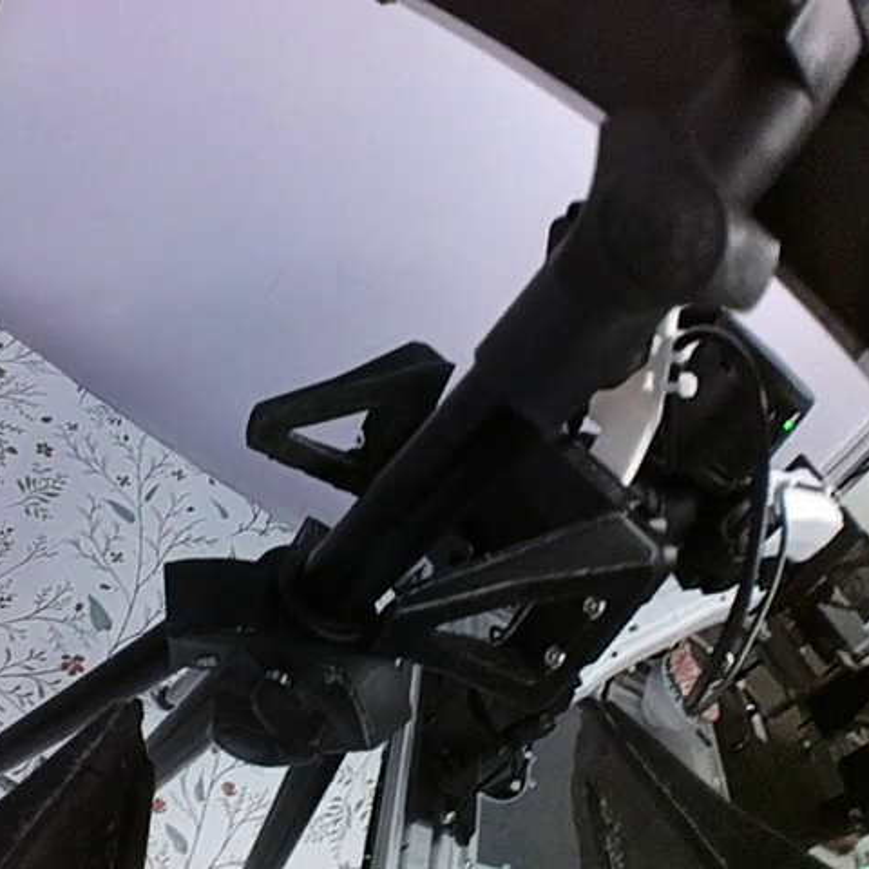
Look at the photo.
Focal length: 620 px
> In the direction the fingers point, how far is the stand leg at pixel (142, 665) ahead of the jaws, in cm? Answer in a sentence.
Only counting the approach direction, the stand leg at pixel (142, 665) is forward of the fingertip plane by 4.0 centimeters.
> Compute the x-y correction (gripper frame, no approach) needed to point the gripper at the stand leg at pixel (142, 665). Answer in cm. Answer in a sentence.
In the end effector's frame, pointing the fingers straight at the stand leg at pixel (142, 665) calls for a shift of 5.6 centimeters left and 2.9 centimeters down.
